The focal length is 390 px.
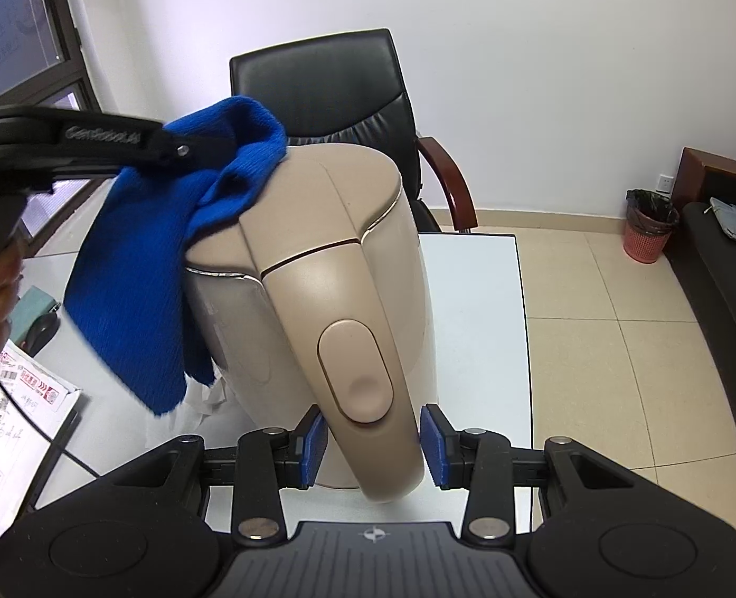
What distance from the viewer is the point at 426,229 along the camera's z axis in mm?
1040

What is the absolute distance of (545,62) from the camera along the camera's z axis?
1212 millimetres

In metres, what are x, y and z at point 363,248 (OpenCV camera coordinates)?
(-0.002, -0.021, 0.159)

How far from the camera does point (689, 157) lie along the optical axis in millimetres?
1173

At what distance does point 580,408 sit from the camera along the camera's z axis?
1.060 metres

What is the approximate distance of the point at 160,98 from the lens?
1519 millimetres

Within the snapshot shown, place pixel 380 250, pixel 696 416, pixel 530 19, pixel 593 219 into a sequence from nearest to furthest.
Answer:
pixel 380 250
pixel 696 416
pixel 530 19
pixel 593 219

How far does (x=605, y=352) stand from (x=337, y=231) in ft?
4.453

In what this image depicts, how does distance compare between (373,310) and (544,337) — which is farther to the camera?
(544,337)

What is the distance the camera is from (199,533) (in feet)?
0.170

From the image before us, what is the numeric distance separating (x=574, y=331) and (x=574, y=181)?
2.389 ft

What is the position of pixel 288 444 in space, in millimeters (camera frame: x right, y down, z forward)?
(-21, 37, 94)

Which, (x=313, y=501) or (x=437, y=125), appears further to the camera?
(x=437, y=125)

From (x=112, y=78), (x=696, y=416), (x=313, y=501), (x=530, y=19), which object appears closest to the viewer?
(x=313, y=501)

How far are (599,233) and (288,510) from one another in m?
1.893

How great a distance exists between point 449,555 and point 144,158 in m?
0.168

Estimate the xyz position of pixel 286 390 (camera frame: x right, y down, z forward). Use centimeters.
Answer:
(-3.9, 4.4, 18.4)

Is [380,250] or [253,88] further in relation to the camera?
[253,88]

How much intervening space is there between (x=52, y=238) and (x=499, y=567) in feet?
5.593

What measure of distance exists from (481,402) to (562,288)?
1300 millimetres

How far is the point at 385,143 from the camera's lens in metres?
1.049

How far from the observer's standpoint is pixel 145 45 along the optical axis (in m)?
1.306

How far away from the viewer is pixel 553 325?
51.63 inches
